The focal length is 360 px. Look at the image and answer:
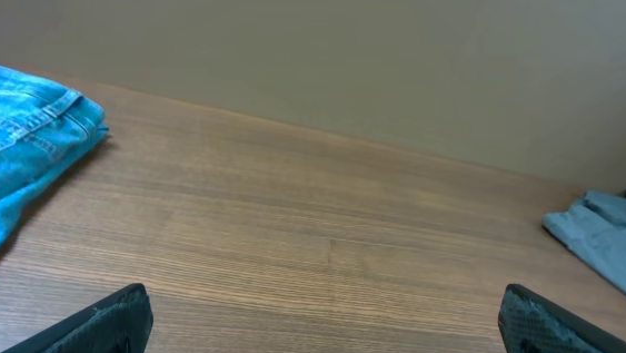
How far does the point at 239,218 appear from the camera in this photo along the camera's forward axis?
0.378 metres

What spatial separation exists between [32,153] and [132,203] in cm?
9.2

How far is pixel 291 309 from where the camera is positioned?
11.75 inches

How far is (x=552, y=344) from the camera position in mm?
72

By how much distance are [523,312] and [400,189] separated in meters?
0.439

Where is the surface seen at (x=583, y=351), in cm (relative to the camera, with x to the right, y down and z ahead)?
(5.0, 3.2, 6.4)

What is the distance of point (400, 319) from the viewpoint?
316 millimetres

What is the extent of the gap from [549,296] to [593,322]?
0.150 feet

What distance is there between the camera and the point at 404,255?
0.391 meters

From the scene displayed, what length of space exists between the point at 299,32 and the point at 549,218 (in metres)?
0.459

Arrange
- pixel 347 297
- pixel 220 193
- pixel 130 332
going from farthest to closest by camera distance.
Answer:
pixel 220 193
pixel 347 297
pixel 130 332

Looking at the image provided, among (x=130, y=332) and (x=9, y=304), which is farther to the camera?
(x=9, y=304)

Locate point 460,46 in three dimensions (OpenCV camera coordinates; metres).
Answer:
(0.232, -0.204, 0.553)

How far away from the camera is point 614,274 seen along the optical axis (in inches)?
17.50

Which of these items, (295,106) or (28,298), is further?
(295,106)

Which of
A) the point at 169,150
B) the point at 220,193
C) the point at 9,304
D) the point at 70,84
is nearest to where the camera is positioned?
the point at 9,304

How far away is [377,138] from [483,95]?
0.192 metres

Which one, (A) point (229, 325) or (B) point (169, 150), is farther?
(B) point (169, 150)

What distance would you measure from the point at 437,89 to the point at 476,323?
387 millimetres

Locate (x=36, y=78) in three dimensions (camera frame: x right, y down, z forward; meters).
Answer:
(-0.273, -0.097, 0.364)

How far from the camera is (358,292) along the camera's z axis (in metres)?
0.331

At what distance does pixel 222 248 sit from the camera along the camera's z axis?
0.337m

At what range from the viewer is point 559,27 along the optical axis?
1.777ft
